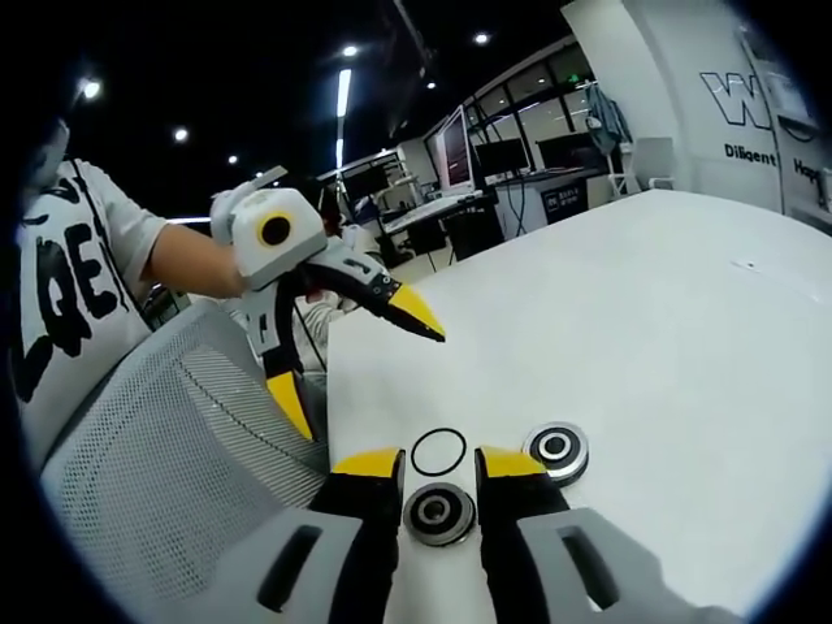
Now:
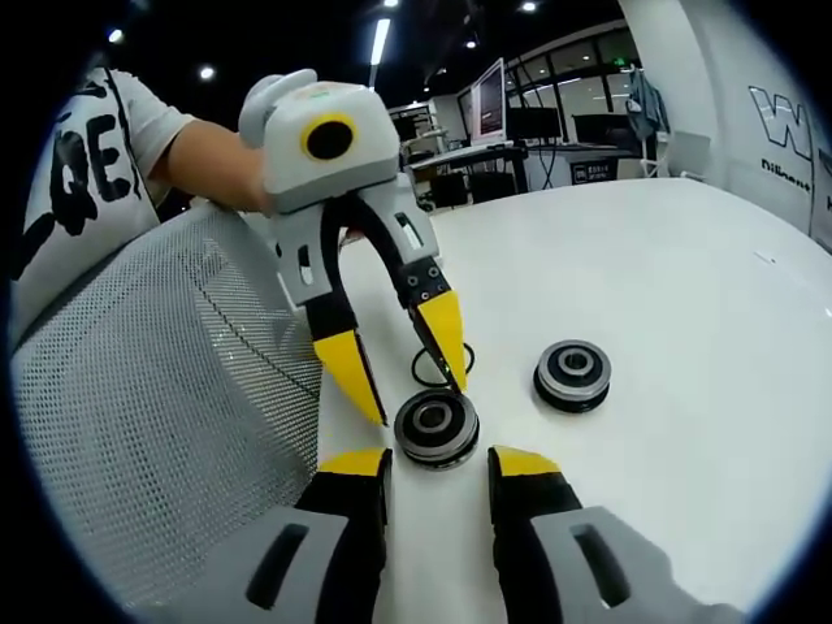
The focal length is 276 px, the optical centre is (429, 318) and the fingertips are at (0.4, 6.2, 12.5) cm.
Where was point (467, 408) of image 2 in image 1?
[463, 499]
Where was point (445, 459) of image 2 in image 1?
[447, 542]
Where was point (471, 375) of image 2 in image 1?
[463, 464]
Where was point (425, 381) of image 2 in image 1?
[424, 471]
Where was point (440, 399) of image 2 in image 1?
[438, 494]
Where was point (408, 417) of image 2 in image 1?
[414, 510]
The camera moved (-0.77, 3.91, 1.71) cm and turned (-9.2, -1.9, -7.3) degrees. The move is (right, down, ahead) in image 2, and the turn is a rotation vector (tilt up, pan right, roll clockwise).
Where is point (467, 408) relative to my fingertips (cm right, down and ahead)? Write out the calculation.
Same point in image 1: (463, 499)
Lens distortion: too large to triangulate
Depth by eye ≈ 13.1 cm
Right of the camera ≈ 1.9 cm
Down from the camera ≈ 4.5 cm
Offset = (right, down, depth) − fingertips = (1.9, 4.5, 13.1) − (0.4, 6.2, 12.5) = (1.5, -1.7, 0.6) cm
If I closed now, would that point be between the fingertips? maybe
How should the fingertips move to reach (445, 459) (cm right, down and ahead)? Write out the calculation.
Same point in image 1: (447, 542)
Lens distortion: too large to triangulate
Depth by eye ≈ 11.7 cm
Right of the camera ≈ 0.7 cm
Down from the camera ≈ 6.6 cm
Offset = (right, down, depth) − fingertips = (0.7, 6.6, 11.7) − (0.4, 6.2, 12.5) = (0.3, 0.4, -0.8) cm
If I closed now, would that point be between the fingertips? yes
